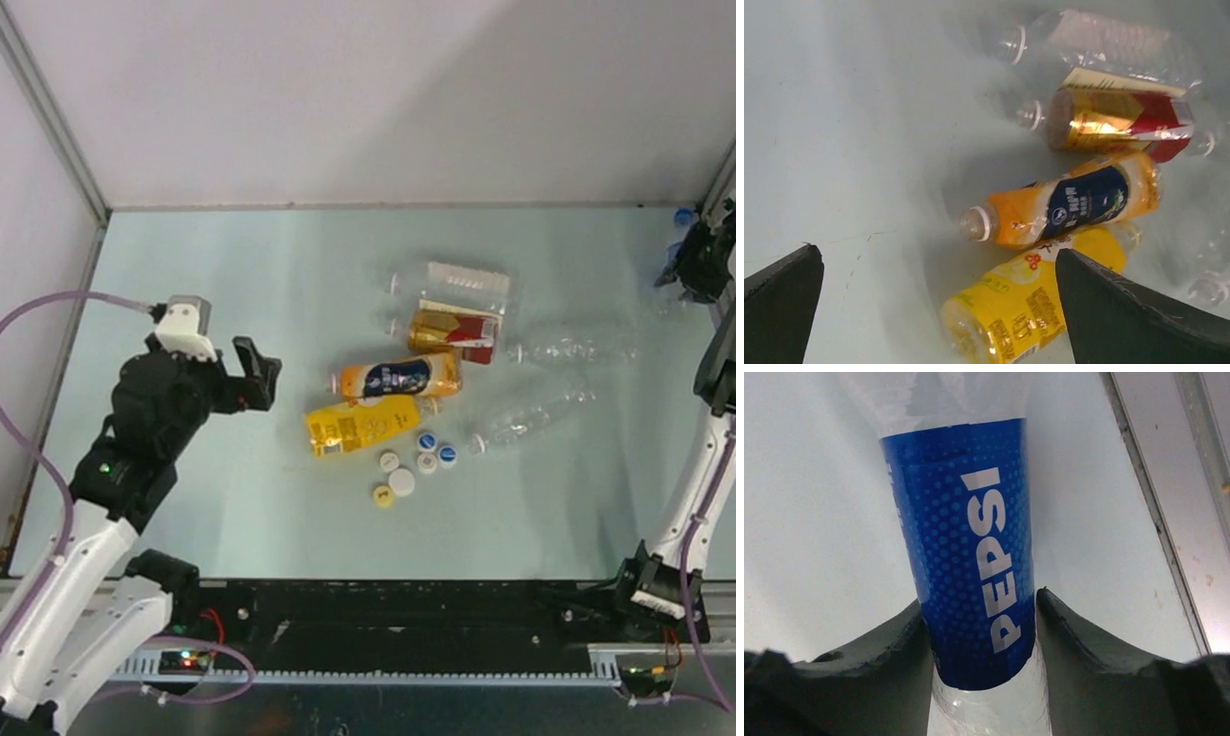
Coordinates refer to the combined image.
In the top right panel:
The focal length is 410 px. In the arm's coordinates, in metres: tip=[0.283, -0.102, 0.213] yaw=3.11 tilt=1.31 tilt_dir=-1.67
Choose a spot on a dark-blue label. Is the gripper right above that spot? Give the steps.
Dark-blue label: pixel (1068, 204)
Spot straight below the gripper: (882, 329)
Offset right in the picture ≈ 0.151 m
Offset up in the picture ≈ 0.102 m
Picture right, in the arm's axes = (cos(yaw), sin(yaw)) = (cos(3.11), sin(3.11)) = (-1.000, 0.032)
Picture up, in the arm's axes = (-sin(yaw), cos(yaw)) = (-0.032, -1.000)
Move = offset right × picture right + offset up × picture up = 0.151 × (-1.000, 0.032) + 0.102 × (-0.032, -1.000) = (-0.154, -0.097) m
New position = tip + move = (0.283, -0.102) + (-0.154, -0.097) = (0.129, -0.199) m
Length of the move = √((-0.154)² + (-0.097)²) = 0.182 m
Lined up (within 0.02 m)? 0.182 ≥ 0.02, so no
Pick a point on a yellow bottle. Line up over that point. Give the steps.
Yellow bottle: pixel (1021, 308)
Spot straight below the gripper: (882, 329)
Offset right in the picture ≈ 0.099 m
Offset up in the picture ≈ 0.011 m
Picture right, in the arm's axes = (cos(yaw), sin(yaw)) = (cos(3.11), sin(3.11)) = (-1.000, 0.032)
Picture up, in the arm's axes = (-sin(yaw), cos(yaw)) = (-0.032, -1.000)
Move = offset right × picture right + offset up × picture up = 0.099 × (-1.000, 0.032) + 0.011 × (-0.032, -1.000) = (-0.099, -0.008) m
New position = tip + move = (0.283, -0.102) + (-0.099, -0.008) = (0.184, -0.110) m
Length of the move = √((-0.099)² + (-0.008)²) = 0.099 m
Lined up already (within 0.02 m)? 0.099 ≥ 0.02, so no
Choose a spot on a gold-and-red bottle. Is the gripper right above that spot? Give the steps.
Gold-and-red bottle: pixel (1116, 119)
Spot straight below the gripper: (882, 329)
Offset right in the picture ≈ 0.217 m
Offset up in the picture ≈ 0.201 m
Picture right, in the arm's axes = (cos(yaw), sin(yaw)) = (cos(3.11), sin(3.11)) = (-1.000, 0.032)
Picture up, in the arm's axes = (-sin(yaw), cos(yaw)) = (-0.032, -1.000)
Move = offset right × picture right + offset up × picture up = 0.217 × (-1.000, 0.032) + 0.201 × (-0.032, -1.000) = (-0.223, -0.194) m
New position = tip + move = (0.283, -0.102) + (-0.223, -0.194) = (0.060, -0.296) m
Length of the move = √((-0.223)² + (-0.194)²) = 0.296 m
Lined up (within 0.02 m)? 0.296 ≥ 0.02, so no
